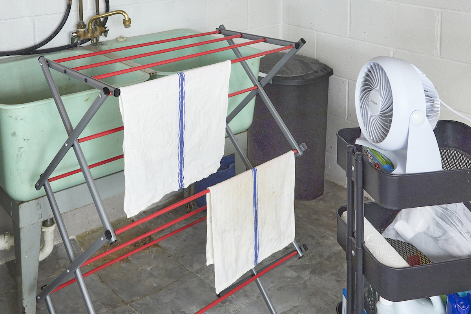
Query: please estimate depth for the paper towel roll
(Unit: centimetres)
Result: About 228 centimeters from the camera.
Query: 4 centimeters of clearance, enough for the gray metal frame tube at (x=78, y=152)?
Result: yes
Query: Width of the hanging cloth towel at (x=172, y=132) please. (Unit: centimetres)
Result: Best guess: 37 centimeters.
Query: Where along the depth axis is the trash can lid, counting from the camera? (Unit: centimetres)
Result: It's about 350 centimeters away.
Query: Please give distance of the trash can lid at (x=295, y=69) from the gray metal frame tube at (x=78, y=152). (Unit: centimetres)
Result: My estimate is 146 centimeters.
